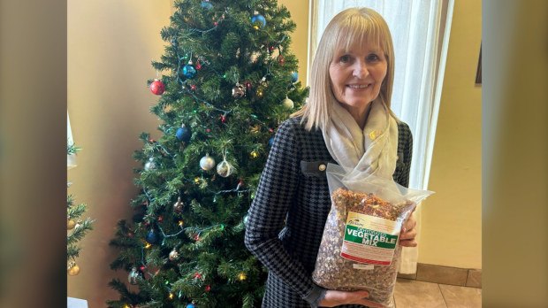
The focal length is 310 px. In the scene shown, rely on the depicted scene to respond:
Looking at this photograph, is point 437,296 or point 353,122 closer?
point 353,122

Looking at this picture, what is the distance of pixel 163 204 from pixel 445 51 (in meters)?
1.97

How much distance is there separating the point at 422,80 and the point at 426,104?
0.53 ft

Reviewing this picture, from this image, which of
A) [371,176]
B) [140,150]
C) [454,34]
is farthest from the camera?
[454,34]

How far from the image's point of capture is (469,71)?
208 centimetres

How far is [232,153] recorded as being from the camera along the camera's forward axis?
1.33 metres

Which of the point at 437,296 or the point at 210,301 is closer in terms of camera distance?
the point at 210,301

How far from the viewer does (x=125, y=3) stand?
5.37 feet

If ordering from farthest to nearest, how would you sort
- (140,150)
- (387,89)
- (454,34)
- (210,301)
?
(454,34) → (140,150) → (210,301) → (387,89)

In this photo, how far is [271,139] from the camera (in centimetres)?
141

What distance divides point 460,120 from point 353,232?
1.84 m

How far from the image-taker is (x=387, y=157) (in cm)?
85

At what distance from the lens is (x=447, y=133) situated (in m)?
2.17

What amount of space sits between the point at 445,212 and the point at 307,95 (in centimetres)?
149

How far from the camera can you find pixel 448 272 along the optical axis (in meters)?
2.36

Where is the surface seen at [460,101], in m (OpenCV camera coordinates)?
(1.26, -0.35, 2.12)

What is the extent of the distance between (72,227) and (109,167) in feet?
2.22

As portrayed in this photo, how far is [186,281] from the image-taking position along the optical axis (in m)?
1.32

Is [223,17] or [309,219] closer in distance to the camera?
[309,219]

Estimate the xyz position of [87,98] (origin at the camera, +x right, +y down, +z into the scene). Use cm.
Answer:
(-87, -26, 147)

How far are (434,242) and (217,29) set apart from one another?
2113mm

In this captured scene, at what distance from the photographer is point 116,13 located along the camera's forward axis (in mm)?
1581

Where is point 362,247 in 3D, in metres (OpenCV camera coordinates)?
(0.20, 0.21, 0.72)
